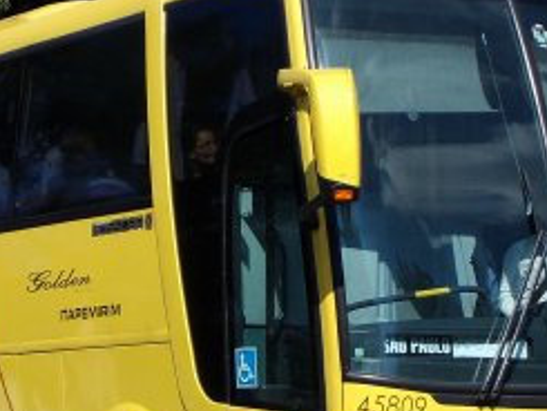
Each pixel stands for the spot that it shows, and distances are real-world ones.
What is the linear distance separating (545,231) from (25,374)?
3.92 m

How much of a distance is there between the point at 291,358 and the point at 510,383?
111cm

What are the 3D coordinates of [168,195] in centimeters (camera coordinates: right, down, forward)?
(-58, -6, 1151)

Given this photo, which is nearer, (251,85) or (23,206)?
(251,85)

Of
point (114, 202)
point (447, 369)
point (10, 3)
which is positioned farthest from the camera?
point (10, 3)

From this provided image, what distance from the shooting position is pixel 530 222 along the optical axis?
10.6 m

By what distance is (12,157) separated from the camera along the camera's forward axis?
13112 millimetres

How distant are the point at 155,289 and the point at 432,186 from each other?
195 cm

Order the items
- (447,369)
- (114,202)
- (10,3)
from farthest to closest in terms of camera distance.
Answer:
(10,3) > (114,202) > (447,369)

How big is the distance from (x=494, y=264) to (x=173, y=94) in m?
2.24

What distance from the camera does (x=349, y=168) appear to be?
9.71 m

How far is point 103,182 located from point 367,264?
2.44m

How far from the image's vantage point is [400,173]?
10460mm

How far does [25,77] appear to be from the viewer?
13228mm

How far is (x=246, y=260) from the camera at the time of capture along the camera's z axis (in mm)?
10944

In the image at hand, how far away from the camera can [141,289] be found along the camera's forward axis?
1175 cm

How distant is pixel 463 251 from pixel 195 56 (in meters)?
2.08

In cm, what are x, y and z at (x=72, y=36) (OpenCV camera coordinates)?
(-125, -105, 1285)

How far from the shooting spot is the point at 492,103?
10.8m

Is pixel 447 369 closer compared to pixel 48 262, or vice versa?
pixel 447 369

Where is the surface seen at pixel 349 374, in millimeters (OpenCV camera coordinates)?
(370, 821, 10100)

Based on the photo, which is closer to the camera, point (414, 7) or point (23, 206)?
point (414, 7)

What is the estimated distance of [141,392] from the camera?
11749 mm
